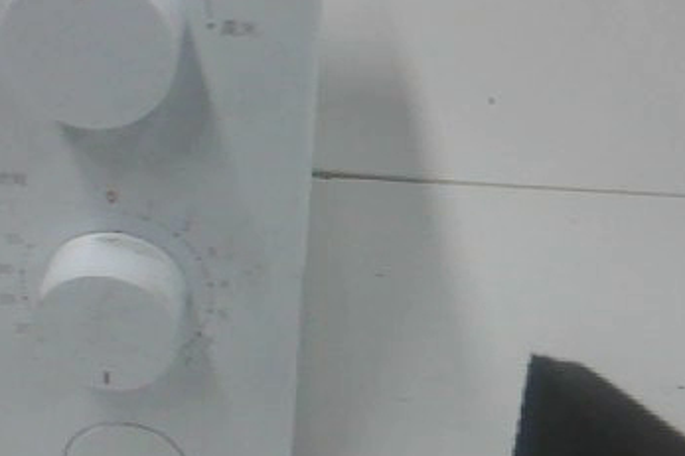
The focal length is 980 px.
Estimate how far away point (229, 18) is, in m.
0.214
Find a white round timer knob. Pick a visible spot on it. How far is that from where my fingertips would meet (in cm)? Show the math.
Where the fingertips would meet: pixel (233, 432), depth ≈ 12.0 cm
White round timer knob: pixel (95, 22), depth ≈ 19.9 cm
Ahead = object depth - fingertip depth = 19.9 - 12.0 = 7.9 cm
Right of the fingertips ≈ -2.8 cm
Down from the fingertips ≈ -6.2 cm
Distance = √(ahead² + right² + down²) = √(7.9² + (-2.8)² + (-6.2)²) = 10.4 cm
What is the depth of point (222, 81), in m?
0.221
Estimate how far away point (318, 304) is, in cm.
42.7
